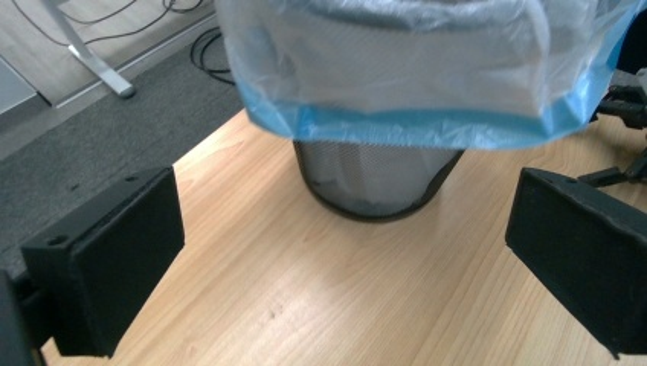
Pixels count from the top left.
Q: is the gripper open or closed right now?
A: it's open, with its two jaws wide apart.
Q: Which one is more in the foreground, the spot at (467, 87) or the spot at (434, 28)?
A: the spot at (434, 28)
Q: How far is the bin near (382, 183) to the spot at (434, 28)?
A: around 0.183 m
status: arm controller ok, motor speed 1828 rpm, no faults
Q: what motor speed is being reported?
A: 1828 rpm
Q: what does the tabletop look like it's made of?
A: light wood or wood laminate
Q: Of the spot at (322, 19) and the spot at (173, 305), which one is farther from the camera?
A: the spot at (173, 305)
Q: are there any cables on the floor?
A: yes, there are some dark cables on the floor.
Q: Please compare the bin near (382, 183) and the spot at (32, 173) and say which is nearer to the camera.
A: the bin near (382, 183)
